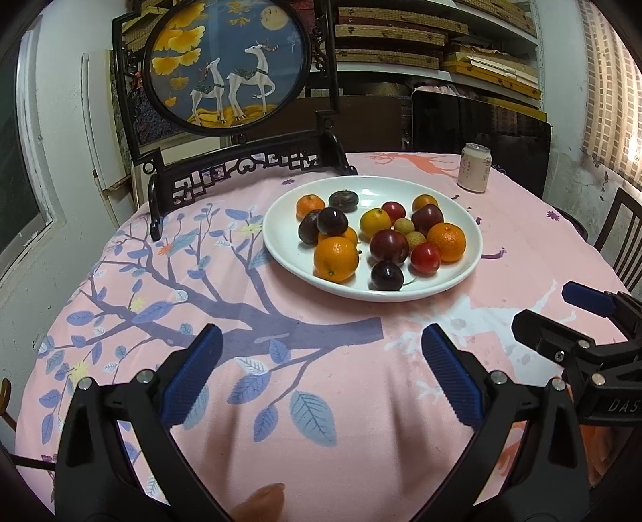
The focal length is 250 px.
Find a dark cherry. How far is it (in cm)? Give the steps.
Pixel: (386, 275)
Edge pixels: (370, 275), (403, 275)
Span in the image = 403 − 370 = 33 px
Real span ≈ 2.8 cm
Depth = focal length × real span ÷ span in the image = 250 × 2.8 ÷ 33 = 21.2 cm
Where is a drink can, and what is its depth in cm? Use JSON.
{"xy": [474, 168], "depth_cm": 38.3}
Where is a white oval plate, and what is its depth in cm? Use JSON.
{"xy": [289, 249], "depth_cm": 26.7}
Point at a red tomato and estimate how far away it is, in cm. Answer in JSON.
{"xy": [425, 258], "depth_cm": 21.9}
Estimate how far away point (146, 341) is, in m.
0.187
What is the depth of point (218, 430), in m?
0.128
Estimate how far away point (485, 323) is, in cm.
18.5
